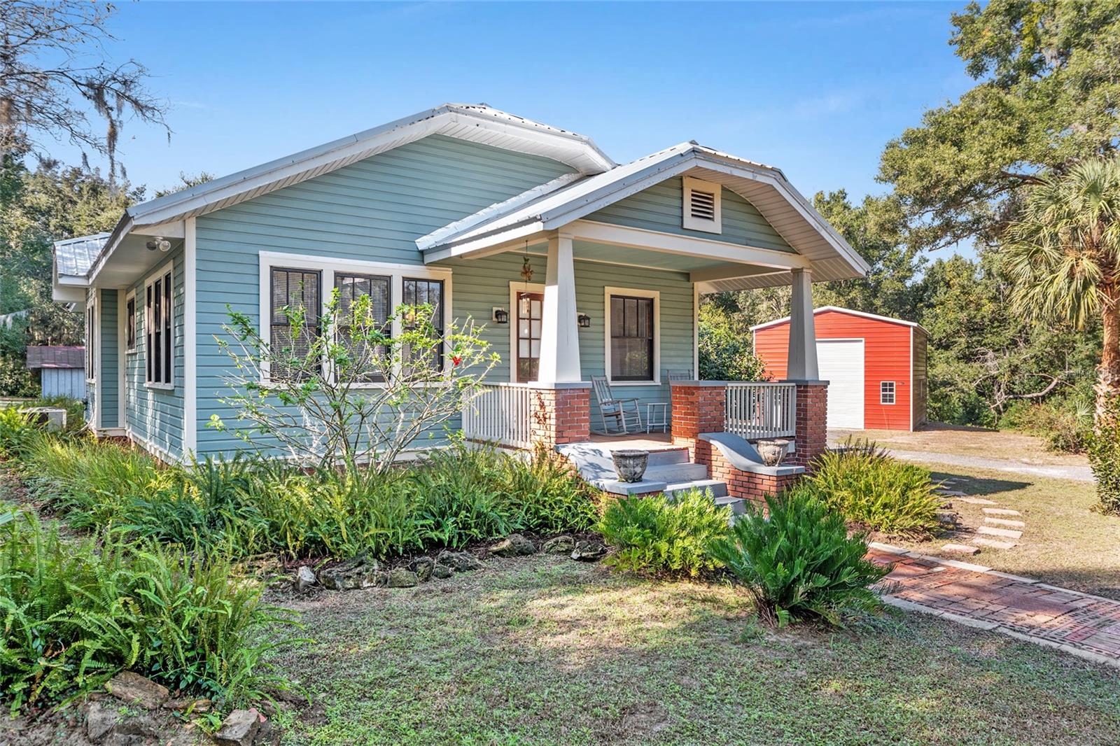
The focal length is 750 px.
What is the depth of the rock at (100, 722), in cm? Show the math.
Opposite edges: (95, 701), (95, 742)
Actual span ≈ 20.0 cm
Apparent span = 742 − 701 = 41 px
Depth = focal length × actual span / apparent span = 750 × 20.0 / 41 = 365.9 cm
